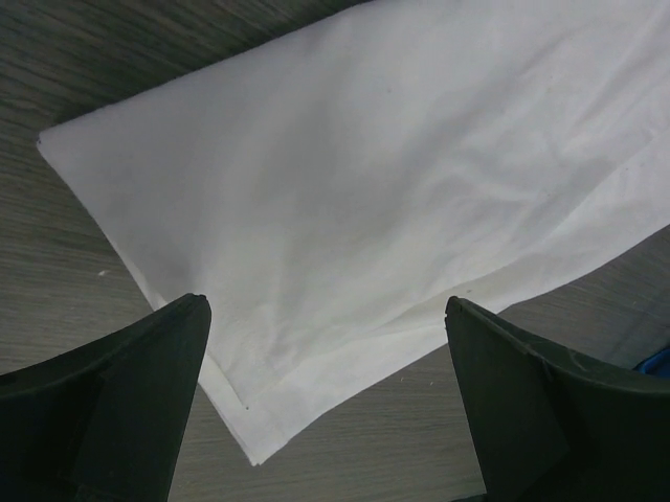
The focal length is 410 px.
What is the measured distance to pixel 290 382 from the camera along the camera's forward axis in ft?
0.766

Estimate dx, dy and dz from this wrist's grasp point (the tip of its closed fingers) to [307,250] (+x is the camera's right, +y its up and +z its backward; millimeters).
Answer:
(-10, 20, -42)

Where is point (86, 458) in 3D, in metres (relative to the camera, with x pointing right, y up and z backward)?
(-0.046, -0.038, -0.075)

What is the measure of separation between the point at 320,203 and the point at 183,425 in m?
0.102

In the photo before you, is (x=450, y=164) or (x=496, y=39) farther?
(x=450, y=164)

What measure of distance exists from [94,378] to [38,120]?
90mm

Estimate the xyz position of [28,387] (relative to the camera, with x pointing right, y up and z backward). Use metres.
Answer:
(-0.049, -0.021, -0.065)

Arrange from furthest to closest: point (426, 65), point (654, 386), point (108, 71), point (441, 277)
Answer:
point (441, 277), point (426, 65), point (108, 71), point (654, 386)

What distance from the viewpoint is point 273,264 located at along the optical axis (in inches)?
7.36

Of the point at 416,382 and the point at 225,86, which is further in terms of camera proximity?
the point at 416,382

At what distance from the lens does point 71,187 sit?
136mm

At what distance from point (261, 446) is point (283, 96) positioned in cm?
20.5

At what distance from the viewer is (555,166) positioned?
0.242 metres

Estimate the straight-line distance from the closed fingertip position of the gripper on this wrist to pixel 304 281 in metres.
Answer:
0.052

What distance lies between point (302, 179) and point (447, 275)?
12.0cm

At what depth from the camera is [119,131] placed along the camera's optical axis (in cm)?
13.3

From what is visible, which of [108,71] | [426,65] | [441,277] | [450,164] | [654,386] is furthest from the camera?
[441,277]

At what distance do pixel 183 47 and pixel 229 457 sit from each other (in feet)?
0.730

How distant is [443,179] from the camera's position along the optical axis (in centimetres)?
20.7

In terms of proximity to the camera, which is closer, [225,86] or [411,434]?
[225,86]

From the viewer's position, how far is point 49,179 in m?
0.132

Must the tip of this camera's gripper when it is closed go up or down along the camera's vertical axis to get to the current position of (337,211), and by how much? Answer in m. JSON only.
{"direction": "up", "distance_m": 0.037}

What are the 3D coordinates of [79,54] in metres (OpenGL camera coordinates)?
(-0.075, 0.058, -0.119)

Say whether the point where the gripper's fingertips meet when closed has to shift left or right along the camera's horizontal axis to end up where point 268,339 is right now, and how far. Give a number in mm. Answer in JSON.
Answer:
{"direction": "left", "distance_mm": 31}

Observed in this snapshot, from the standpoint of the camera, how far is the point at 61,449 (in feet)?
0.222

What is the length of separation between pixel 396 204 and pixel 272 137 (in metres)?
0.072

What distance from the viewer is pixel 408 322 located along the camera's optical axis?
0.252 metres
